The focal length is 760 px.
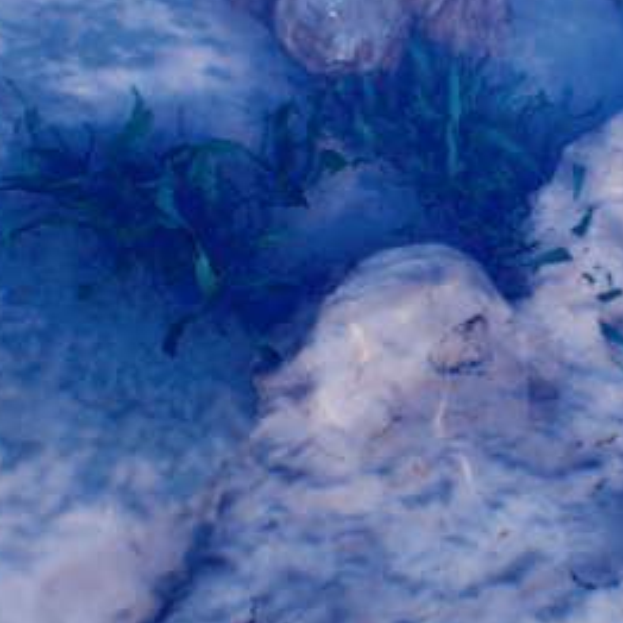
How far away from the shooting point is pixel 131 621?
4713 millimetres

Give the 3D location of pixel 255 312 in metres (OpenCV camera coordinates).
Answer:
(-0.36, -0.03, 5.64)

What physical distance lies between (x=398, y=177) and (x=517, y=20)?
8.75 ft

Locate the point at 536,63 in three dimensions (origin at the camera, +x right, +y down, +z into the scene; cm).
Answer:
(230, -257, 731)

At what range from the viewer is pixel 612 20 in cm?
759

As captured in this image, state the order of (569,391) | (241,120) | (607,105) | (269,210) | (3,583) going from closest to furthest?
(3,583)
(569,391)
(269,210)
(241,120)
(607,105)

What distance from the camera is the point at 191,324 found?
5476mm

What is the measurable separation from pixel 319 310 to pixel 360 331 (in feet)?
1.44

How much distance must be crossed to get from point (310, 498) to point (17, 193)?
2.86 meters

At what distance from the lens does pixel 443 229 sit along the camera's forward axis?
630 cm

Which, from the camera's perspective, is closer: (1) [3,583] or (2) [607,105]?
(1) [3,583]

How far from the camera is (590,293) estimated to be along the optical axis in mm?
5757

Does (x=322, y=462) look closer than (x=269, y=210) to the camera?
Yes

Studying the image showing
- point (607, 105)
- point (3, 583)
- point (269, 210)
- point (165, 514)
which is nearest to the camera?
point (3, 583)

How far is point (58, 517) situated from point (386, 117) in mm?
3862

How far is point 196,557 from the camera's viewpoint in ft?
16.1

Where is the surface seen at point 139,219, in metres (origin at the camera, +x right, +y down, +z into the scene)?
(-1.15, -0.67, 5.58)

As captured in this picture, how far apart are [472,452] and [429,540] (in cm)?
63

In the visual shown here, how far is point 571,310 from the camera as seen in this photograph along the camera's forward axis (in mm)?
5748

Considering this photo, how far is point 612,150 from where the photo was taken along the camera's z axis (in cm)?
606

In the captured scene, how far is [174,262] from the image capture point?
5680mm

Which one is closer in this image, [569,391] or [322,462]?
[322,462]

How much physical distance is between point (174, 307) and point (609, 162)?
145 inches
